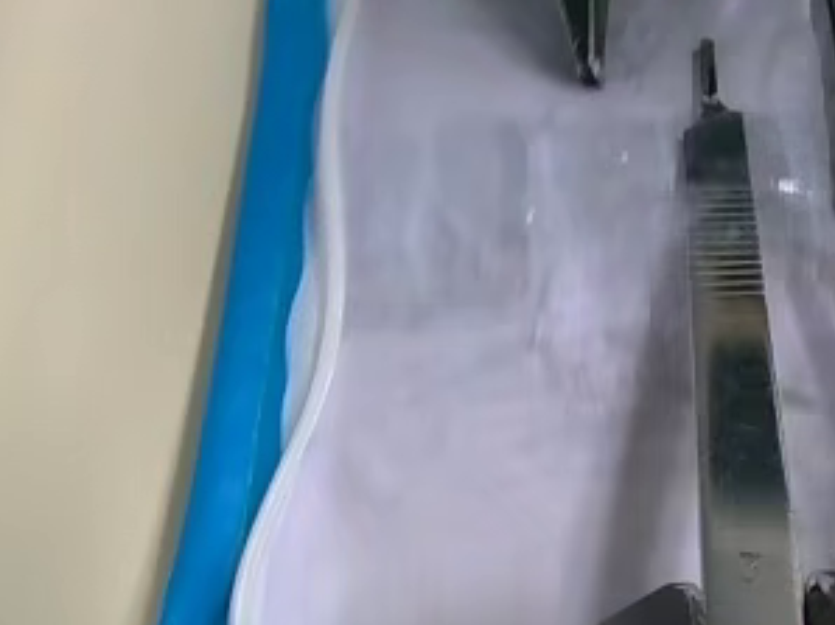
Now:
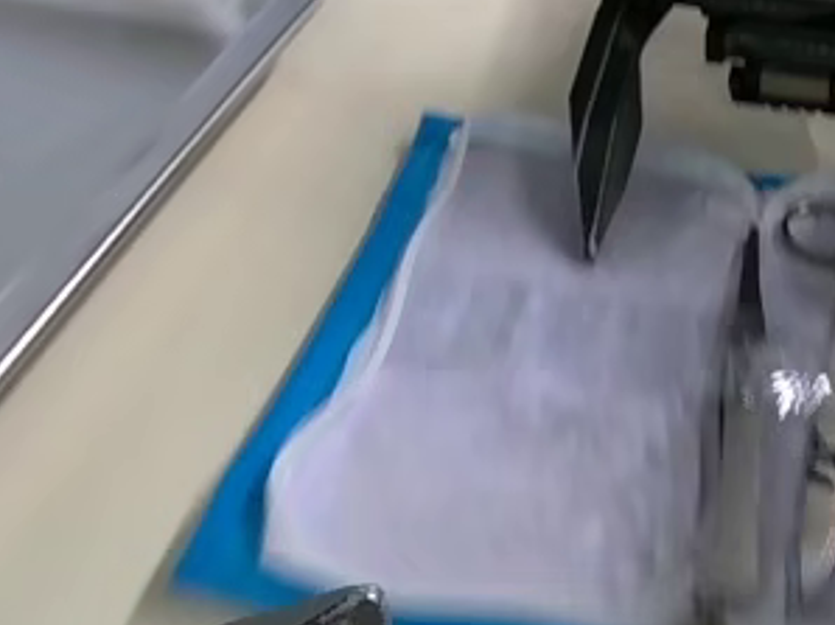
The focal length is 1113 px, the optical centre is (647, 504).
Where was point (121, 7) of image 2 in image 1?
out of view
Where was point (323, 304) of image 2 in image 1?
[223, 237]
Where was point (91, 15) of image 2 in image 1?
out of view
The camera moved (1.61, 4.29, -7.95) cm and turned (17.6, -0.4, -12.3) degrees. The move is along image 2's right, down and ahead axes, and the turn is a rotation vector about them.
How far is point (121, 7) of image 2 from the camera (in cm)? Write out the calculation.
Match in image 1: out of view, so can't triangulate
Depth by eye ~ 32.8 cm
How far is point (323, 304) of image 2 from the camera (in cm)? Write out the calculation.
Match in image 1: (223, 237)
Lens distortion: small
With the camera's turn undone = (223, 237) rotated by (-17.6, 0.4, 12.3) degrees = (275, 502)
Parallax in y = 502 - 304 = 198 px
Pixels from centre = 502 - 504 = -2 px
Depth = (focal length * move down - pixels from centre * move ahead) / parallax = (1113 * 4.29 - (-2) * (-7.95)) / 198 = (4774.77 - 15.9) / 198 = 4758.87 / 198 = 24.0 cm
